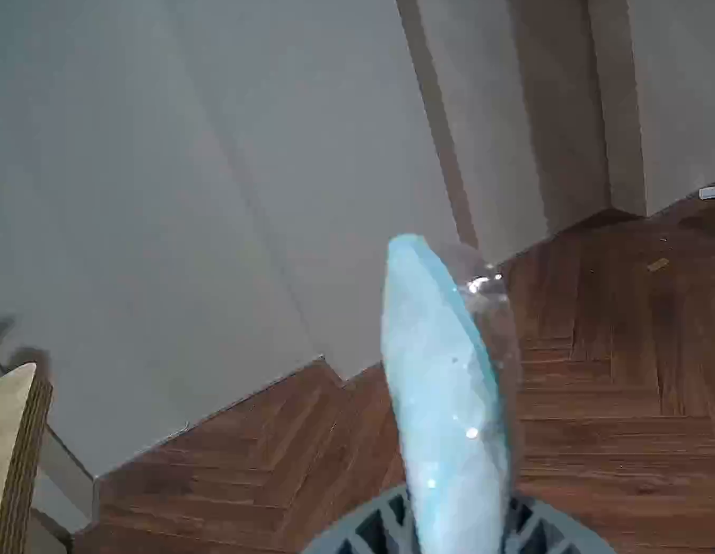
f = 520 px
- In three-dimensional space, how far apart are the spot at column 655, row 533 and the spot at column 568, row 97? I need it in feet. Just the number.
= 4.9
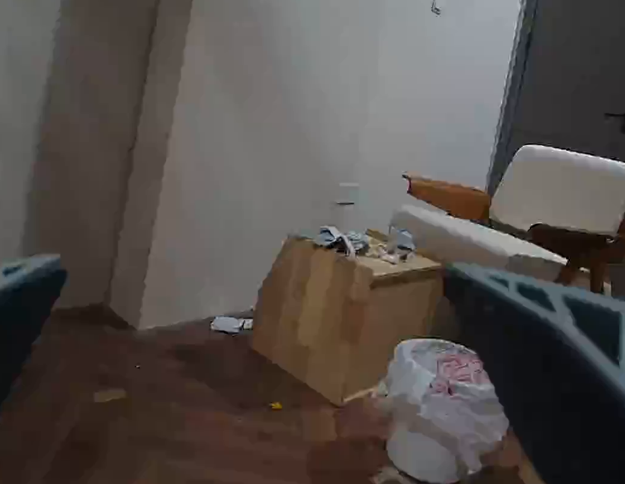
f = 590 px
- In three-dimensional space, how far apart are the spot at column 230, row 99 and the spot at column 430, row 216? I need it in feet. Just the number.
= 3.0
